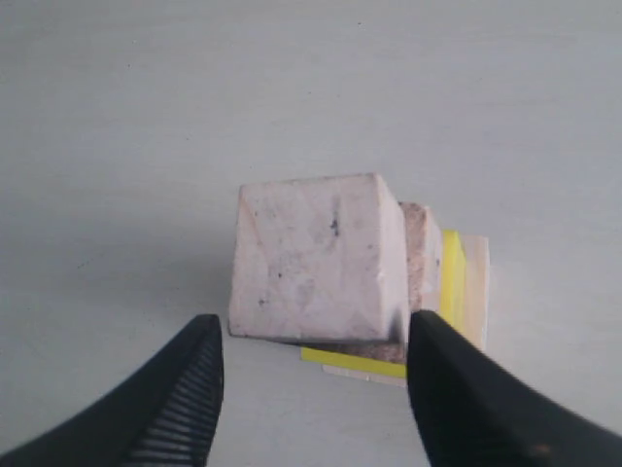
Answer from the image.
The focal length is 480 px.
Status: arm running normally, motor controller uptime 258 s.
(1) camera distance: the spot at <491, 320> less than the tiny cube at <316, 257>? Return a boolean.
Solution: false
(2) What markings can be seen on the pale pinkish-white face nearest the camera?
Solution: It has dark specks and smudges scattered across it.
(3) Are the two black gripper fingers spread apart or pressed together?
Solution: The two black fingers are spread apart.
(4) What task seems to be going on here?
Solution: Stacking blocks
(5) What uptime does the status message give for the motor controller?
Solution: The motor controller uptime is 258 s.
